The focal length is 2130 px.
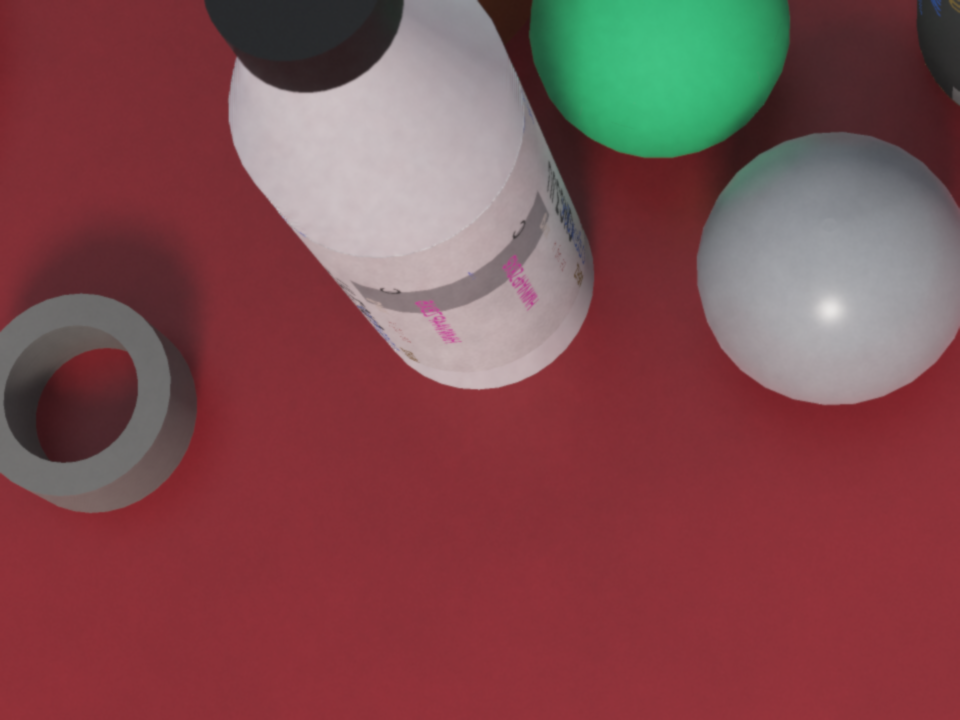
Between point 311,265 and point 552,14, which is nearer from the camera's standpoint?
point 552,14

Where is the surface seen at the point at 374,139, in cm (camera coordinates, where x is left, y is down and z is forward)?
(1.8, -3.7, 35.8)

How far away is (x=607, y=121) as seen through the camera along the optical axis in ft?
1.49

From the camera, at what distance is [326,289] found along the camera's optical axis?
0.49m

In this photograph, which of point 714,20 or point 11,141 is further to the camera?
point 11,141

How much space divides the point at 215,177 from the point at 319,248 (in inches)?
4.64

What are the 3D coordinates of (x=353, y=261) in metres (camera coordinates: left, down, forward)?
(0.024, -0.018, 0.396)

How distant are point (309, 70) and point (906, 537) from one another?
188mm

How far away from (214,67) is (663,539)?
6.30 inches

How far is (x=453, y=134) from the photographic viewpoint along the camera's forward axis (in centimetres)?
36.7

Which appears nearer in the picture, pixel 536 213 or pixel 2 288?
pixel 536 213

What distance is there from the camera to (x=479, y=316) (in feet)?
1.42

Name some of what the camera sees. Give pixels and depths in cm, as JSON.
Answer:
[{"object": "ball", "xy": [832, 268], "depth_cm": 41.6}]

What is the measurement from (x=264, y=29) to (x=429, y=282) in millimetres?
85

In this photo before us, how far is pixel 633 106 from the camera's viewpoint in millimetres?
447

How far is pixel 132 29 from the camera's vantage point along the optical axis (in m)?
0.52

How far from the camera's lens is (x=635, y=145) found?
0.46 m

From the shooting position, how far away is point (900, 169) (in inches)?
16.77
